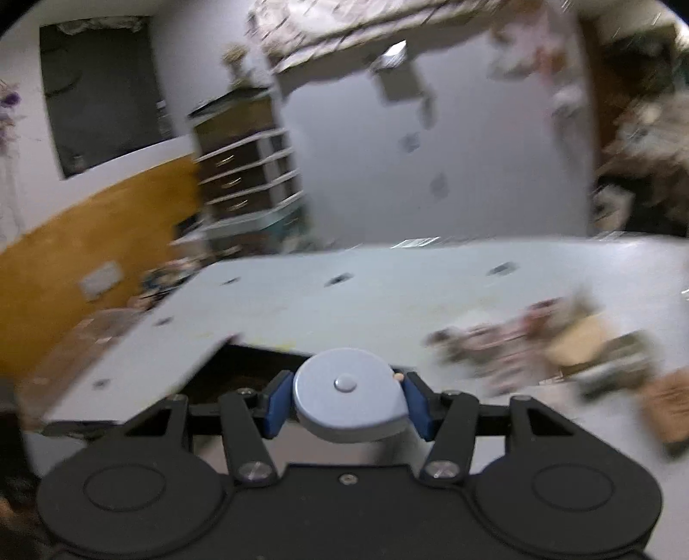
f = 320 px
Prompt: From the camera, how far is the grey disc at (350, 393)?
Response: 12.0 cm

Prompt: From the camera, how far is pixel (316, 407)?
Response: 11.4 cm

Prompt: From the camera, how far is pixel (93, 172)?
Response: 85.5 cm

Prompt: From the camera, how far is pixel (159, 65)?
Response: 105.7 cm

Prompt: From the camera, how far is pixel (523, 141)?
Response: 86.4 cm

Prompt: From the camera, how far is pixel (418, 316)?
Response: 38.7 cm

